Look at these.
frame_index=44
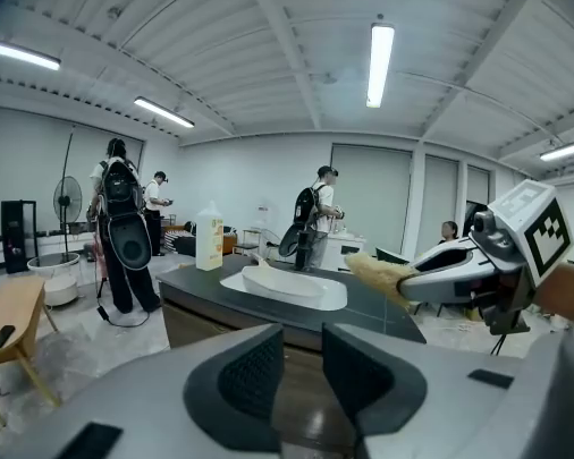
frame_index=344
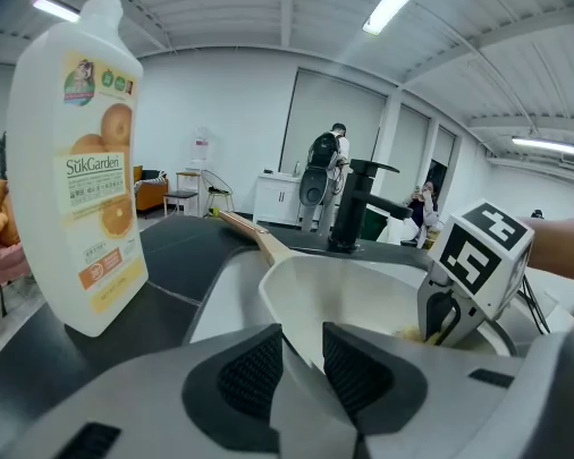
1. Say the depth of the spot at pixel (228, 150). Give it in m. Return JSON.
{"estimate_m": 2.4}
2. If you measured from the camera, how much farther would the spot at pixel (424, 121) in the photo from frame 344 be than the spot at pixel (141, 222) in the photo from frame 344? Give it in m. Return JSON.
{"estimate_m": 0.4}
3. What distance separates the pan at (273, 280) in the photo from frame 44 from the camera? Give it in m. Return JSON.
{"estimate_m": 0.7}
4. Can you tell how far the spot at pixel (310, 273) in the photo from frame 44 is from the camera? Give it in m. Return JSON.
{"estimate_m": 0.8}
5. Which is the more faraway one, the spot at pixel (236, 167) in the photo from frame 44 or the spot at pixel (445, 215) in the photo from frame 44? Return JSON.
{"estimate": "spot at pixel (236, 167) in the photo from frame 44"}
